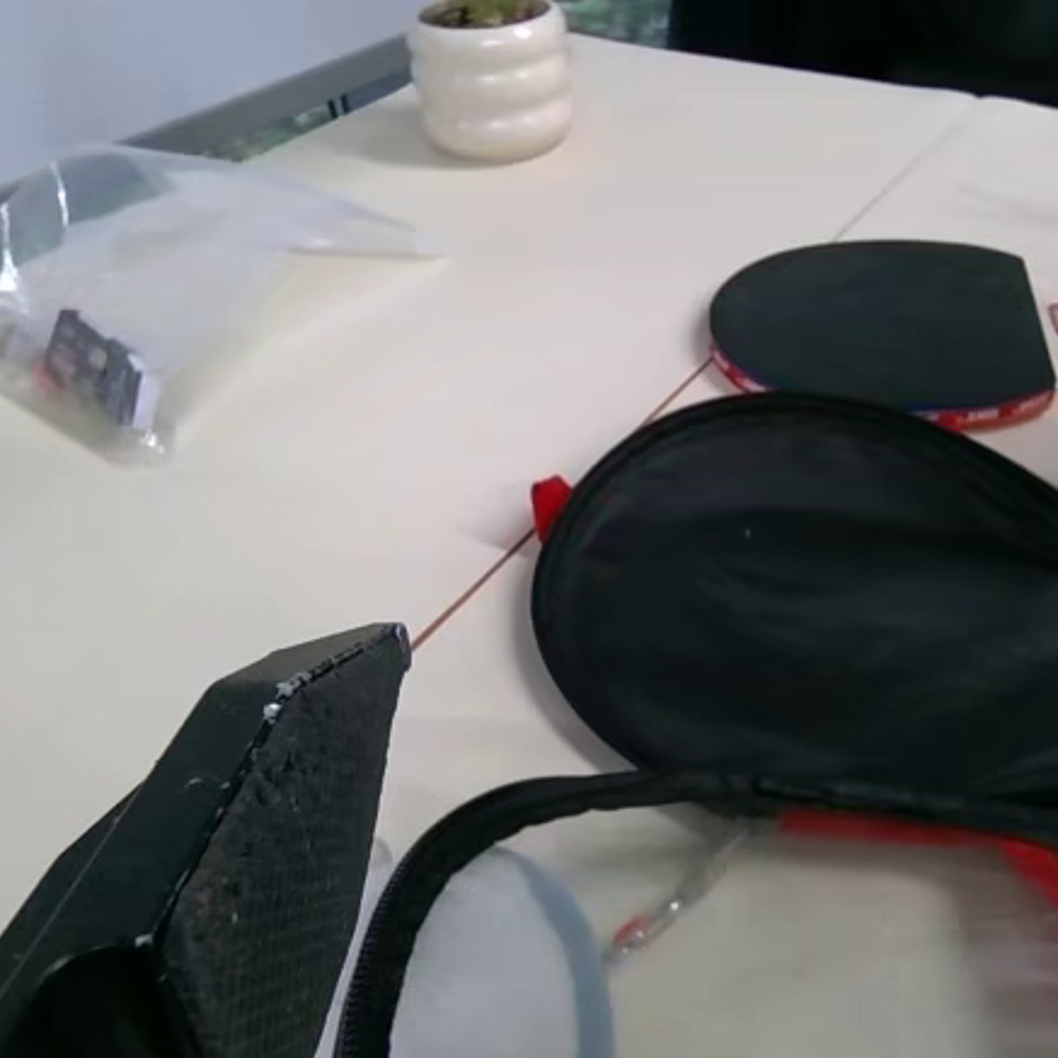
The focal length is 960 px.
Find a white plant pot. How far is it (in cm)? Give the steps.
Position in the image: (485, 81)
Endpoints: (412, 82), (570, 82)
Apparent size = 570 − 412 = 158 px
Real size ≈ 9.3 cm
Depth = focal length × real size / apparent size = 960 × 9.3 / 158 = 56.5 cm
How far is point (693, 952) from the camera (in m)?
0.227
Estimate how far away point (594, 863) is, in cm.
24.3
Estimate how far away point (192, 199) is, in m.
0.460
